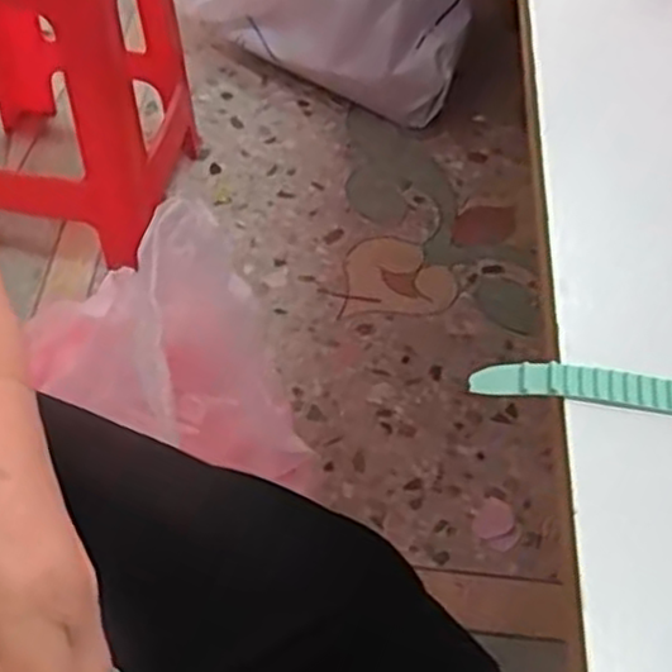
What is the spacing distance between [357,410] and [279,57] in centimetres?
78.3

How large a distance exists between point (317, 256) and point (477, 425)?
0.39 m

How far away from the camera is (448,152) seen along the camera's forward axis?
5.183 feet

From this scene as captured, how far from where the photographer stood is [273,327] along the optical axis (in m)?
1.29

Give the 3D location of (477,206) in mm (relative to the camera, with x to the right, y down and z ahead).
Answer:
(236, -213, 1480)

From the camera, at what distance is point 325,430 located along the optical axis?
116.5cm

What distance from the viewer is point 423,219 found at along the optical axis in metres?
1.46

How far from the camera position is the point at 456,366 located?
127.1cm

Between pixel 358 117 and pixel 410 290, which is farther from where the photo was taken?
pixel 358 117

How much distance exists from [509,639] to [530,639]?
0.080 ft

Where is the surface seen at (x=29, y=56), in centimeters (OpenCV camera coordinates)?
(-52.2, -47.2, 142.3)

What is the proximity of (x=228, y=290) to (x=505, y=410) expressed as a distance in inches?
19.30

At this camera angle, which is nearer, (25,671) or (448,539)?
(25,671)

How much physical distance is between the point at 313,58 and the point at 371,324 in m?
0.57

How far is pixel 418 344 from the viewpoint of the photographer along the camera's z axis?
4.249 ft

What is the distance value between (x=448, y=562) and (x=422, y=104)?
88.8cm

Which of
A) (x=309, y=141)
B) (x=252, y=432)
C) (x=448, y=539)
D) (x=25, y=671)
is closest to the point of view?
(x=25, y=671)

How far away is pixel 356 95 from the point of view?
1623 mm

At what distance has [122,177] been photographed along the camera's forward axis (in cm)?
130.2

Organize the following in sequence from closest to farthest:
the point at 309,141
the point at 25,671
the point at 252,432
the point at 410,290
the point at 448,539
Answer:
the point at 25,671, the point at 252,432, the point at 448,539, the point at 410,290, the point at 309,141

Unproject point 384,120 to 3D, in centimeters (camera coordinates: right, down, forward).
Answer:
(8.5, -39.7, 163.0)

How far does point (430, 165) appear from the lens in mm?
1561
